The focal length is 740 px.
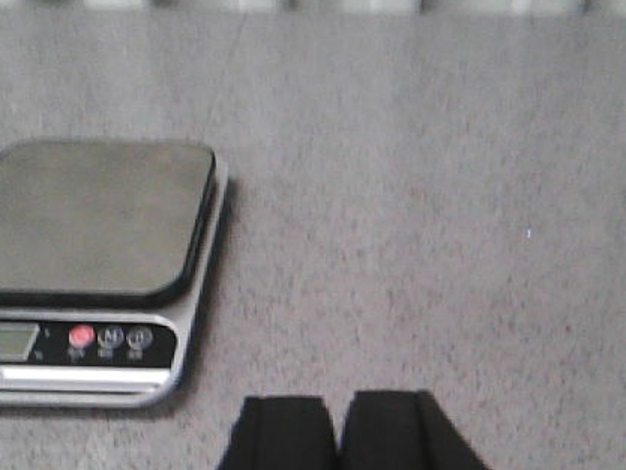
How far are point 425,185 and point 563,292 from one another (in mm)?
125

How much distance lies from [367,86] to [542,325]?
282mm

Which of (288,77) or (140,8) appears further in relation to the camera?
(140,8)

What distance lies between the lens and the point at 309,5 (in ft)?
2.440

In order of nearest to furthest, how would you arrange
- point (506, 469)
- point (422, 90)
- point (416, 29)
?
point (506, 469)
point (422, 90)
point (416, 29)

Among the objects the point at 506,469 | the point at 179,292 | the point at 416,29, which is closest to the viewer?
the point at 506,469

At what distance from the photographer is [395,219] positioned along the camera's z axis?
47.8cm

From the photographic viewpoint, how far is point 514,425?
14.04 inches

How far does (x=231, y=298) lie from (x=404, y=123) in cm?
22.2

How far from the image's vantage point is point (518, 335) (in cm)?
40.1

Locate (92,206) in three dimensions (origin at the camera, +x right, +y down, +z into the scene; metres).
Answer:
(-0.129, -0.017, 0.434)

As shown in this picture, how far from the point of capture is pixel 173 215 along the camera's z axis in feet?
1.401

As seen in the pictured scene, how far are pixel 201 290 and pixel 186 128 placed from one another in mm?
197

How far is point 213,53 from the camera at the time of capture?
0.663 m

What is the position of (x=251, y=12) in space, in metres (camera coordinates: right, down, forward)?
(-0.060, -0.217, 0.730)

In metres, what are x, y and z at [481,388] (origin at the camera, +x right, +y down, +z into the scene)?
(0.086, 0.078, 0.374)

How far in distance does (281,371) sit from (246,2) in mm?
464

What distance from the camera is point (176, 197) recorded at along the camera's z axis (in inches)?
17.30

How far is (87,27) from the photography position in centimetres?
70.3

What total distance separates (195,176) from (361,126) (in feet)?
0.529

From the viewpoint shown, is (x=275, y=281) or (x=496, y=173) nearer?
(x=275, y=281)

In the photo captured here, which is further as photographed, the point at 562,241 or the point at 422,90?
the point at 422,90

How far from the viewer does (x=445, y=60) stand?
25.48 inches
